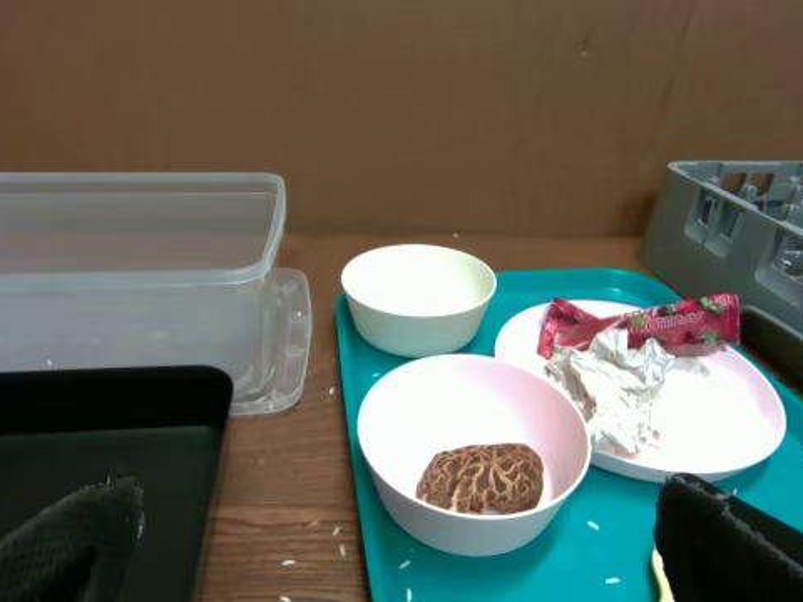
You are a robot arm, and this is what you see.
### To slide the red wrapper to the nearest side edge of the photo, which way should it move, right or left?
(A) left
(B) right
B

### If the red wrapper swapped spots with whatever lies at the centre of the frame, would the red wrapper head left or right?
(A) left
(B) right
A

